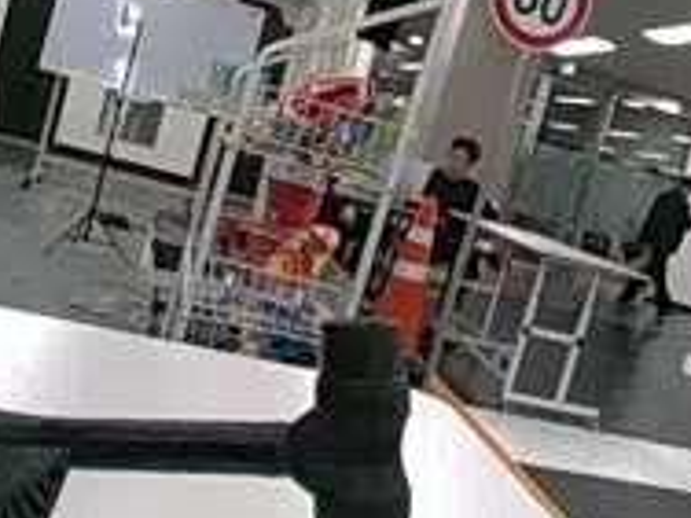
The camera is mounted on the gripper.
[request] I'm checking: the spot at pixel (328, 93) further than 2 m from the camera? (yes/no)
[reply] no
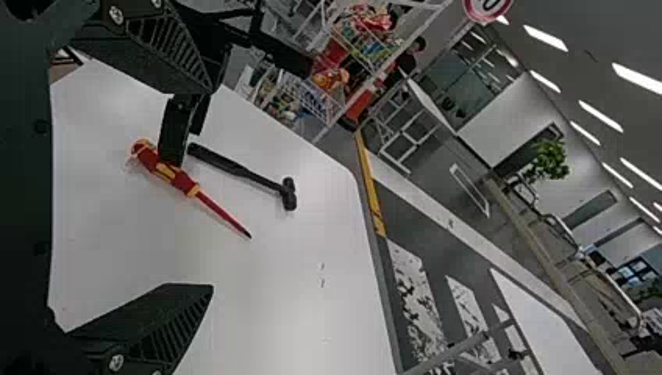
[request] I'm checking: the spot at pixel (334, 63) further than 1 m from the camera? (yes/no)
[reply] yes
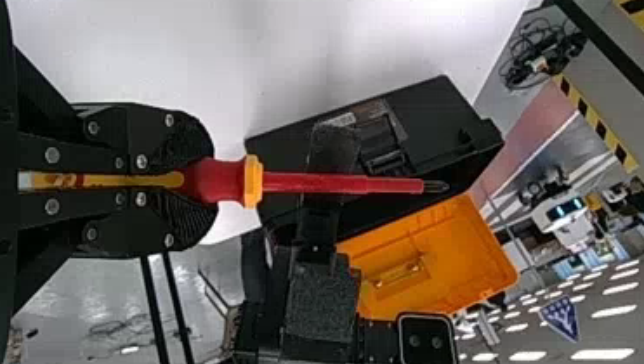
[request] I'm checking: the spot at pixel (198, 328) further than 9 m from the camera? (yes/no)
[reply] no
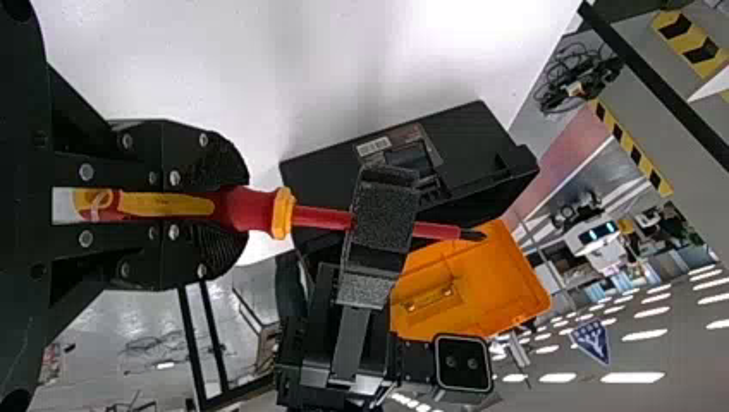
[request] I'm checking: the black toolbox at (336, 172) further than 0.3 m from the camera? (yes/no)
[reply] yes
